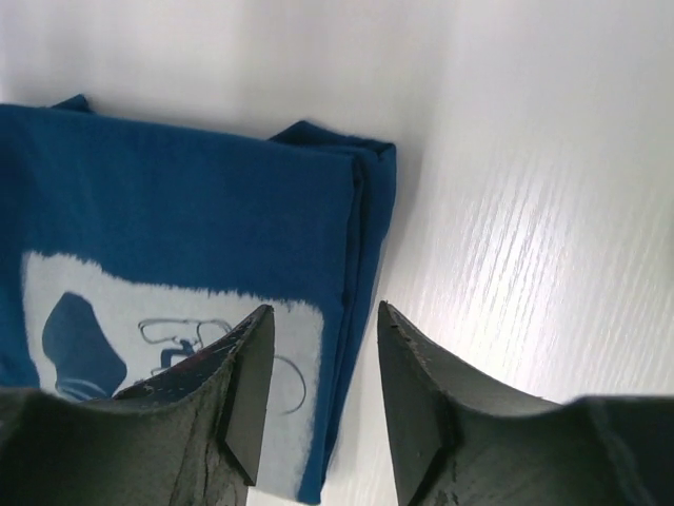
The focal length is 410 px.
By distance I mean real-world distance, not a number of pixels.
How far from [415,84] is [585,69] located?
7.1 centimetres

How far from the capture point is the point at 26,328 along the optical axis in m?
0.25

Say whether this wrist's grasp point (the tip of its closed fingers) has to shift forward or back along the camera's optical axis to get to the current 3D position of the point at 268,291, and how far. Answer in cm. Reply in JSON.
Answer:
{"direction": "forward", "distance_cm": 6.3}

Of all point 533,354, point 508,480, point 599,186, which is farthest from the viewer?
point 533,354

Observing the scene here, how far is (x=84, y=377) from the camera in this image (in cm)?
25.0

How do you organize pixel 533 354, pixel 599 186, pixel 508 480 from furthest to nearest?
pixel 533 354
pixel 599 186
pixel 508 480

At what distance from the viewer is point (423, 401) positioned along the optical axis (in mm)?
79

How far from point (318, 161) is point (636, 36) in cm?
14.1

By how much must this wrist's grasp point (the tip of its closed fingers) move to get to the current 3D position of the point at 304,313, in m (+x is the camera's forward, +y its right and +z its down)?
(0.063, -0.013, 0.009)

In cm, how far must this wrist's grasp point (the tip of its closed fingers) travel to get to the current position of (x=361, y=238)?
6.1

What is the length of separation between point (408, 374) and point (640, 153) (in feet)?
0.53

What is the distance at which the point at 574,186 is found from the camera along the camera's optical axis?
18.6 centimetres

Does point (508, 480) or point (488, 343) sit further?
point (488, 343)

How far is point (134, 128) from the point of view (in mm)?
200

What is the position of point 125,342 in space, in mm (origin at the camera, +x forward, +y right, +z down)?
(237, -122, 49)

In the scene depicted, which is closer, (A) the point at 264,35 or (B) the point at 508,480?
(B) the point at 508,480

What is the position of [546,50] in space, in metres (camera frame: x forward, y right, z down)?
(0.176, 0.090, -0.089)

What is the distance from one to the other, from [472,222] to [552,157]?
45 millimetres

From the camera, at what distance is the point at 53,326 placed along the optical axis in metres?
0.25

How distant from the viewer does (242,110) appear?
212mm

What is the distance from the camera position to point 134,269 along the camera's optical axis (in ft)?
0.73

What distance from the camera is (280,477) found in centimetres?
24.6

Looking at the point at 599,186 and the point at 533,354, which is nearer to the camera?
the point at 599,186

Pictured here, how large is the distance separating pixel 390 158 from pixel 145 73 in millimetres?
139

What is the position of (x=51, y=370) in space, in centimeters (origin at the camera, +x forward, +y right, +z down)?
(25.5, -17.9, 7.1)

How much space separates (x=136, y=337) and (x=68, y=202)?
0.08m

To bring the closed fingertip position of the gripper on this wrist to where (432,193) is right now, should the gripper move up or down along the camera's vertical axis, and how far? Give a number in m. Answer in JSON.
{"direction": "up", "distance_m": 0.051}
